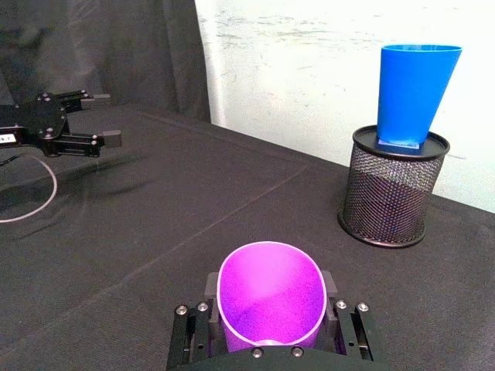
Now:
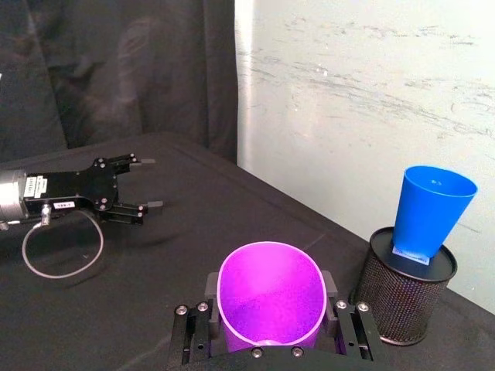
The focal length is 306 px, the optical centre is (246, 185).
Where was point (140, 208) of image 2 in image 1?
[94, 137]
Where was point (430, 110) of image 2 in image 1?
[401, 38]
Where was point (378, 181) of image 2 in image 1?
[357, 126]
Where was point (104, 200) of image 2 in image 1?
[49, 129]
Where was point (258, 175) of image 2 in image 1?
hidden
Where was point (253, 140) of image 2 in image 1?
[226, 111]
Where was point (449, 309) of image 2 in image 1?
[445, 213]
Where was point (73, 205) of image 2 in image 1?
[13, 139]
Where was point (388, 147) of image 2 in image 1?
[363, 88]
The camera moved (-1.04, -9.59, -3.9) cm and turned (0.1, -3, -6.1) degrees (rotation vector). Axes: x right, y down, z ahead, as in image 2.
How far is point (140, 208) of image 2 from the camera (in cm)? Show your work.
Match in image 1: (94, 137)
Lens distortion: small
Without the rotation = (94, 137) rotated by (-0.1, 3, 6.1) degrees = (119, 124)
Disparity in y = 124 - 208 = -84 px
Pixels from centre = 124 - 185 = -61 px
Depth = (focal length × move down - pixels from centre × move ahead) / disparity = (306 × (-9.59) - (-61) × (-3.9)) / (-84) = (-2934.54 - 237.9) / (-84) = -3172.44 / (-84) = 37.8 cm
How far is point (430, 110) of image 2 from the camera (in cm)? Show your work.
Match in image 1: (401, 38)
Lens distortion: small
Without the rotation = (401, 38) rotated by (-0.1, 3, 6.1) degrees = (437, 53)
Disparity in y = 53 - 110 = -57 px
Pixels from centre = 53 - 185 = -132 px
Depth = (focal length × move down - pixels from centre × move ahead) / disparity = (306 × (-9.59) - (-132) × (-3.9)) / (-57) = (-2934.54 - 514.8) / (-57) = -3449.34 / (-57) = 60.5 cm
